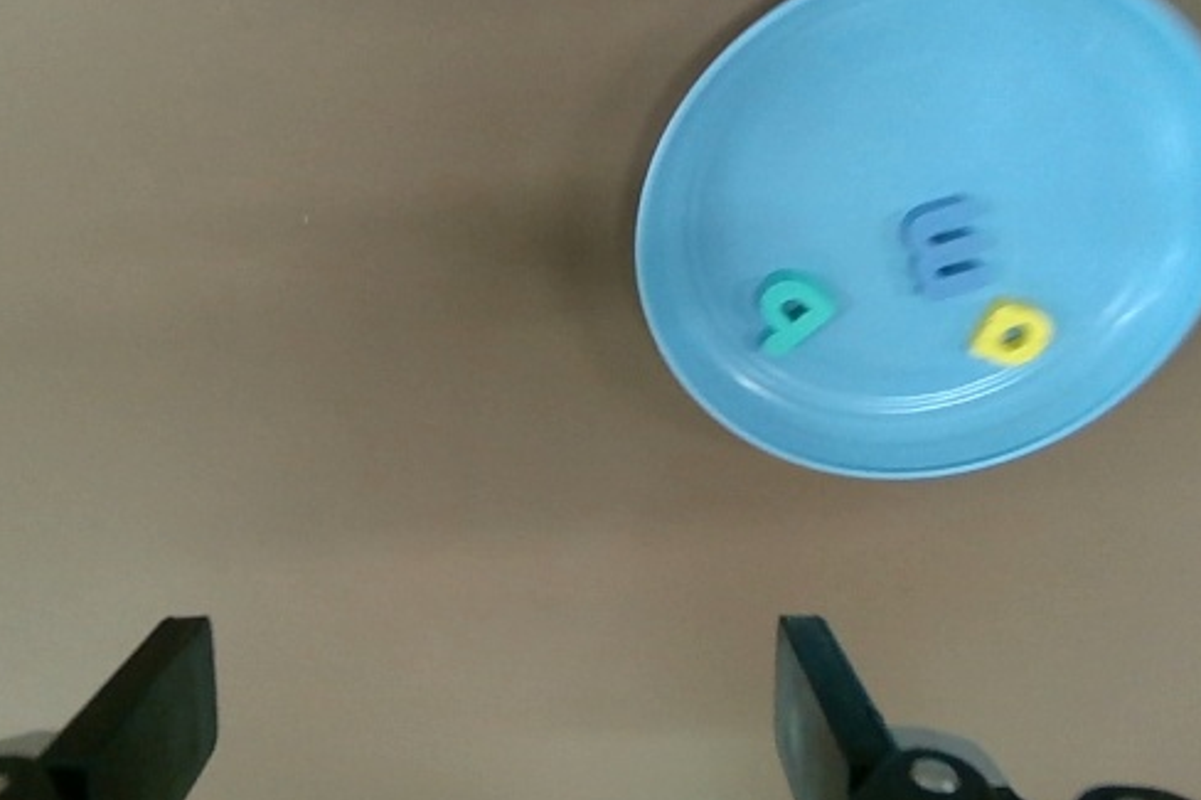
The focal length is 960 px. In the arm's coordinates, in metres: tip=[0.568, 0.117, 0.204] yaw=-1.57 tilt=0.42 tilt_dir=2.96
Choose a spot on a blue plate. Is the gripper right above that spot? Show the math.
Blue plate: pixel (941, 203)
Spot straight below the gripper: (572, 177)
Offset right in the picture ≈ 0.130 m
Offset up in the picture ≈ -0.006 m
Picture right, in the arm's axes = (cos(yaw), sin(yaw)) = (cos(-1.57), sin(-1.57)) = (0.001, -1.000)
Picture up, in the arm's axes = (-sin(yaw), cos(yaw)) = (1.000, 0.001)
Move = offset right × picture right + offset up × picture up = 0.130 × (0.001, -1.000) + (-0.006) × (1.000, 0.001) = (-0.006, -0.130) m
New position = tip + move = (0.568, 0.117) + (-0.006, -0.130) = (0.562, -0.013) m
Length of the move = √((-0.006)² + (-0.130)²) = 0.130 m
Lined up (within 0.02 m)? 0.130 ≥ 0.02, so no
